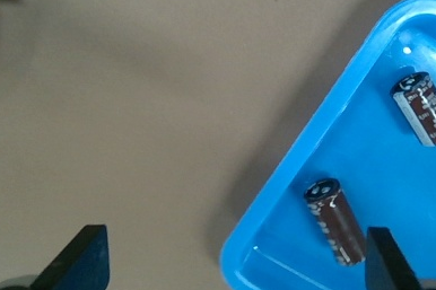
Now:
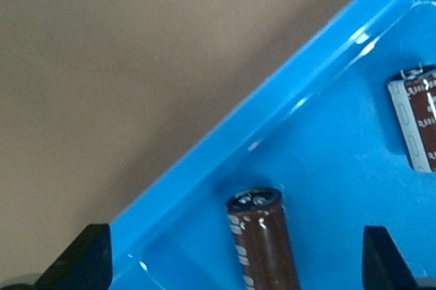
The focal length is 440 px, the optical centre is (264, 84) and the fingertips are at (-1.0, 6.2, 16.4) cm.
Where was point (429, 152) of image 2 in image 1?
[430, 134]
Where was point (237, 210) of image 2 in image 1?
[313, 200]
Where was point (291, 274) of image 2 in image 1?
[358, 230]
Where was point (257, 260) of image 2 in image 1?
[334, 228]
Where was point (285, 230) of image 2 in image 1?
[347, 204]
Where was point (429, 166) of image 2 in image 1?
[432, 142]
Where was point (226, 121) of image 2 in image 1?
[295, 144]
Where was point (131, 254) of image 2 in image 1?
[250, 244]
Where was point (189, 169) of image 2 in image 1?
[277, 184]
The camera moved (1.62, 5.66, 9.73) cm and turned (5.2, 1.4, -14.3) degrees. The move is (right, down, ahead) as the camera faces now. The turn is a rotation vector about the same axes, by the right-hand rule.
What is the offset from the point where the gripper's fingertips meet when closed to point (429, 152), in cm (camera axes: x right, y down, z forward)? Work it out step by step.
Match in image 1: (430, 134)
Lens distortion: small
Without the rotation = (430, 134) rotated by (-5.2, -1.4, 14.3) degrees = (398, 213)
Parallax in y = 213 - 152 = 61 px
Pixels from centre = 213 - 84 = 129 px
Depth = (focal length * move down - pixels from centre * move ahead) / parallax = (440 * 5.66 - 129 * 9.73) / 61 = (2490.4 - 1255.17) / 61 = 1235.23 / 61 = 20.2 cm
Right of the camera = (x - centre x) * depth / focal length = (429 - 264) * 20.2 / 440 = 7.6 cm
Down from the camera = (y - centre y) * depth / focal length = (152 - 84) * 20.2 / 440 = 3.1 cm
From the fingertips = (right, down, depth) - fingertips = (7.6, 3.1, 20.2) - (-1.0, 6.2, 16.4) = (8.6, -3.1, 3.8) cm
Between the fingers? no
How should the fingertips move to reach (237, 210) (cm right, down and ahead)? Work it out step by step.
Match in image 1: (313, 200)
Lens distortion: small
Without the rotation = (313, 200) rotated by (-5.2, -1.4, 14.3) degrees = (268, 251)
Parallax in y = 251 - 210 = 41 px
Pixels from centre = 251 - 84 = 167 px
Depth = (focal length * move down - pixels from centre * move ahead) / parallax = (440 * 5.66 - 167 * 9.73) / 41 = (2490.4 - 1624.91) / 41 = 865.49 / 41 = 21.1 cm
Right of the camera = (x - centre x) * depth / focal length = (237 - 264) * 21.1 / 440 = -1.3 cm
Down from the camera = (y - centre y) * depth / focal length = (210 - 84) * 21.1 / 440 = 6.0 cm
From the fingertips = (right, down, depth) - fingertips = (-1.3, 6.0, 21.1) - (-1.0, 6.2, 16.4) = (-0.3, -0.2, 4.7) cm
Between the fingers? no
